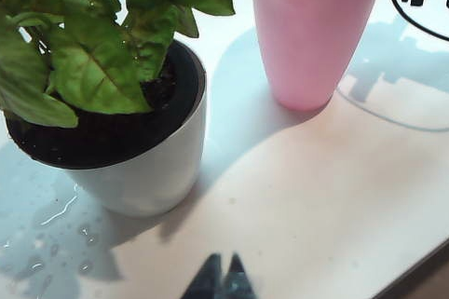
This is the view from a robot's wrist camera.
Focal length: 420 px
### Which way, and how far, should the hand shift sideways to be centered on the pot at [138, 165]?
left 79mm

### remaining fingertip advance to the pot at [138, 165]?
163mm

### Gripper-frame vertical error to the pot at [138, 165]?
down 96mm

